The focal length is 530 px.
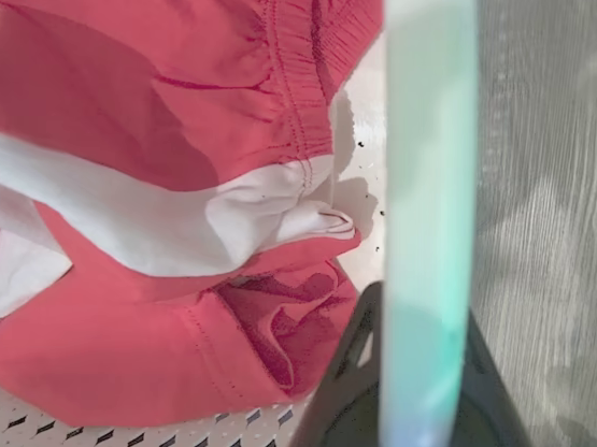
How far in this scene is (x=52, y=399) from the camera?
20.5cm

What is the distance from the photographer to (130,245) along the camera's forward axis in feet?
0.545

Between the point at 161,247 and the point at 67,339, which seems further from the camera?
the point at 67,339

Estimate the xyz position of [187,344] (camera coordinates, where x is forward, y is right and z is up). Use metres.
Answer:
(0.196, -0.038, -0.042)

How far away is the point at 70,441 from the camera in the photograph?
0.204 metres

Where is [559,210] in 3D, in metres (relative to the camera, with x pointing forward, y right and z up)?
(0.377, 0.197, 0.010)

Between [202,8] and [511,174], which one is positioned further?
[511,174]

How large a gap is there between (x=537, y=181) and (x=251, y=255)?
26.9 cm

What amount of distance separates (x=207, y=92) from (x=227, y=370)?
9.5cm

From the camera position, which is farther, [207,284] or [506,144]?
[506,144]

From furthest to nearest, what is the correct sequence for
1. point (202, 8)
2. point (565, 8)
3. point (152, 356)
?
point (565, 8) > point (152, 356) > point (202, 8)

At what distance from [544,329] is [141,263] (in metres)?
0.344

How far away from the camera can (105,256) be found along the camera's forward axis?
169mm

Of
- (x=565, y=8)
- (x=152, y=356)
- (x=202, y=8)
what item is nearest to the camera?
(x=202, y=8)

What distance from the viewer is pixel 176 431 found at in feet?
0.644

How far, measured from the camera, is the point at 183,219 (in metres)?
0.179

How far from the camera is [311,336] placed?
0.710 ft

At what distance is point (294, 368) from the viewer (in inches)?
8.16

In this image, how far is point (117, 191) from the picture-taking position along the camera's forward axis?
0.169 metres

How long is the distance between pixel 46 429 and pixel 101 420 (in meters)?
0.024

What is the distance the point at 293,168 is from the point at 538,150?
258 mm

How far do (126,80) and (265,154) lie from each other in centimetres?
4.8

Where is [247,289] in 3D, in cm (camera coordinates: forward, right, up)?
(20.7, -1.8, -2.5)
